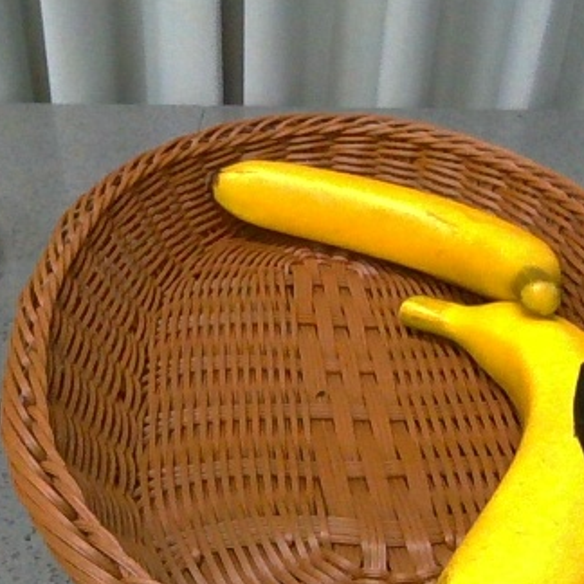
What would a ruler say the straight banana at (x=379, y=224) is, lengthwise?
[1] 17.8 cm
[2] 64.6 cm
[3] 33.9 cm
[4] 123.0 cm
[1]
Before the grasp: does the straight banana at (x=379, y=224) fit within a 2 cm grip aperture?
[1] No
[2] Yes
[1]
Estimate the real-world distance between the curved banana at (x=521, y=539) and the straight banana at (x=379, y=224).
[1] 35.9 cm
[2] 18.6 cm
[2]
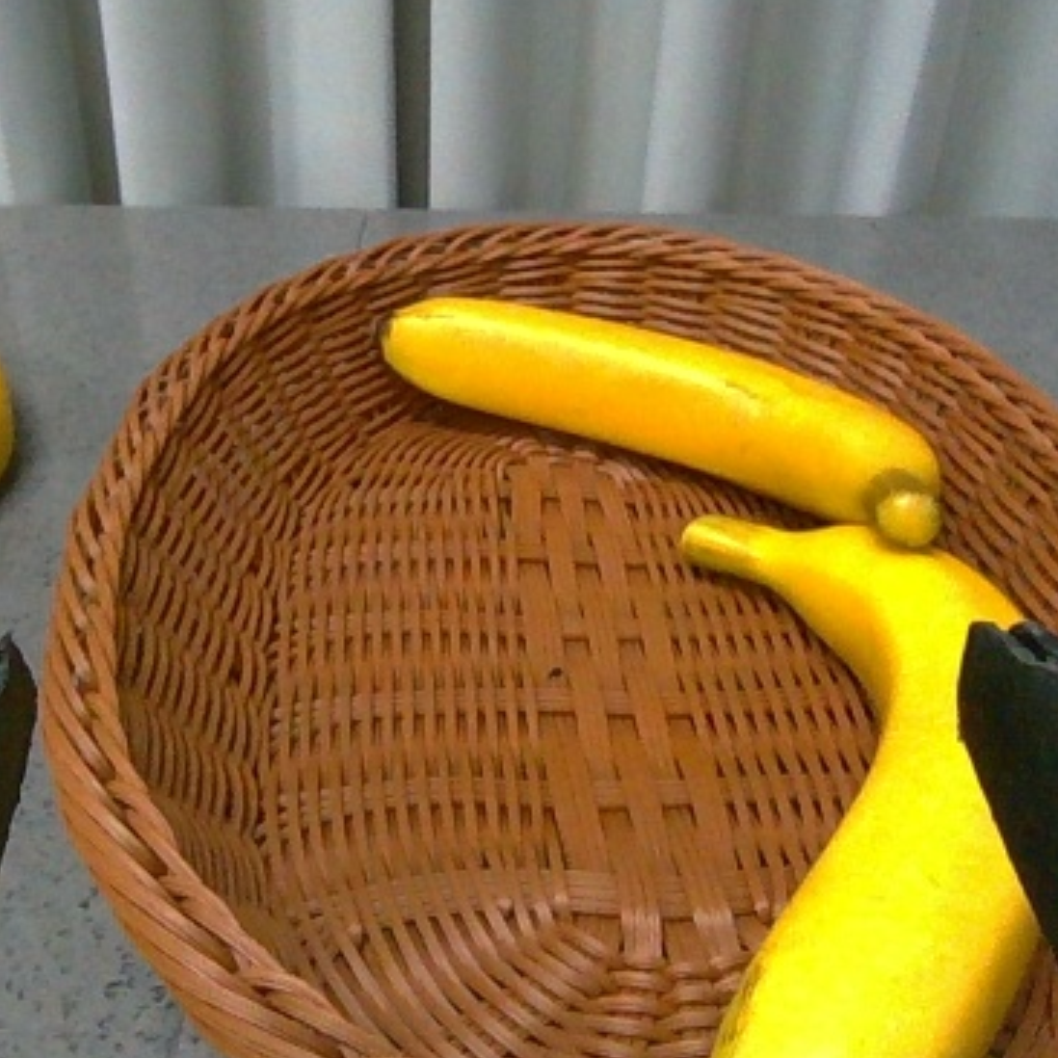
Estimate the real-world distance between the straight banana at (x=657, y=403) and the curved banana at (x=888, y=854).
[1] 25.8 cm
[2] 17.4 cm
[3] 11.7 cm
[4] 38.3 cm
[2]
